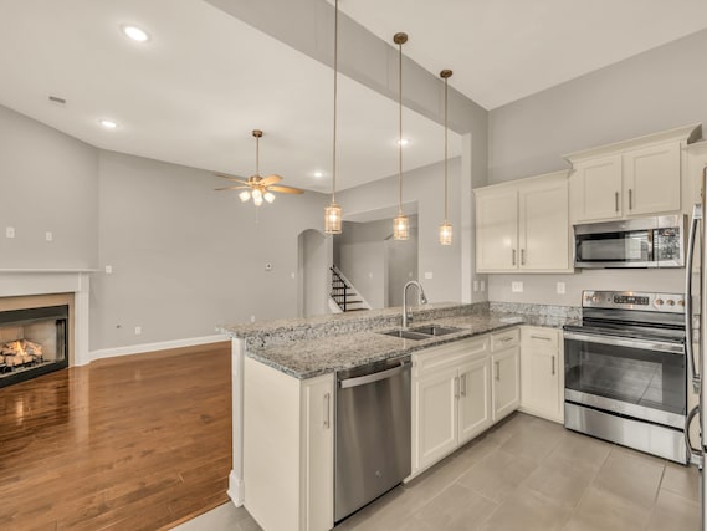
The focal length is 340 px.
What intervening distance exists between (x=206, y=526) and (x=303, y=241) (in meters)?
7.09

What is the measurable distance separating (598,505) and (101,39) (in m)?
4.76

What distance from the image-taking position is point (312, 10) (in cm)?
251

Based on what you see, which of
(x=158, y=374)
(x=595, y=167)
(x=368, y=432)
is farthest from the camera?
(x=158, y=374)

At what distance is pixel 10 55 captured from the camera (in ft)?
9.63

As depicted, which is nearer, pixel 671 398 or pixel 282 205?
pixel 671 398

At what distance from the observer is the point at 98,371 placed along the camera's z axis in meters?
4.58

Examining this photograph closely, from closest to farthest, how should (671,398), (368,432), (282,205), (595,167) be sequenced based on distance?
(368,432) → (671,398) → (595,167) → (282,205)

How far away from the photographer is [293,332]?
2261mm

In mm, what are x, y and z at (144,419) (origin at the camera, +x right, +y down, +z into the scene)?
(-1952, 1439, 3142)

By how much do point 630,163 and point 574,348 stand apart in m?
1.61

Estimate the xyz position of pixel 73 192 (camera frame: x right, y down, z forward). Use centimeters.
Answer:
(-397, -104, 478)

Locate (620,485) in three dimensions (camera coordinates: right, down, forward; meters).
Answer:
(1.74, 1.43, 2.18)

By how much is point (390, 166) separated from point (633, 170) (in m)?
3.72

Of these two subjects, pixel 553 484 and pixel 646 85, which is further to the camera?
pixel 646 85

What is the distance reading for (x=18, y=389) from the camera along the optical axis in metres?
3.91

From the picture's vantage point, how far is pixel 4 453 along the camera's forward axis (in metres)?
2.56

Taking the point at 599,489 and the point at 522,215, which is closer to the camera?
the point at 599,489

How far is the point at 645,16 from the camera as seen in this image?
2.69m

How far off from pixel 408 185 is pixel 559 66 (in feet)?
10.2

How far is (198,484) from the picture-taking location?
7.31ft

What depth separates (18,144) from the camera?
4.10 metres

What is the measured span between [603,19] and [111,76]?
436 cm
